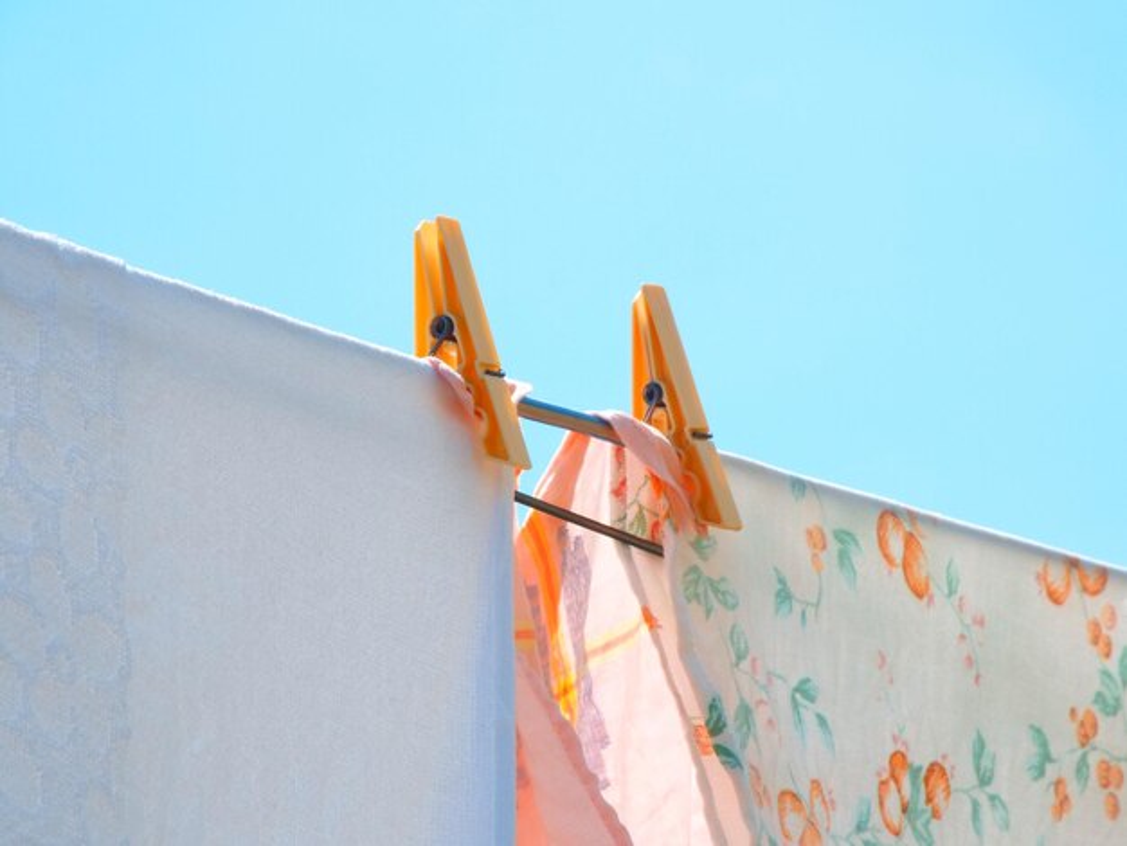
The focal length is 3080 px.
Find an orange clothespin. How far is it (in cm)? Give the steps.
Pixel: (463, 333)
Edges: (422, 224), (513, 465)
Span in the image = √((513 - 422)² + (465 - 224)²) = 258 px
Actual span ≈ 7.2 cm
Distance = focal length · actual span / span in the image = 3080 · 7.2 / 258 = 86.0 cm
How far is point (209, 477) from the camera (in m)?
0.799
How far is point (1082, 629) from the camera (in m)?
1.032
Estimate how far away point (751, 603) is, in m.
0.917
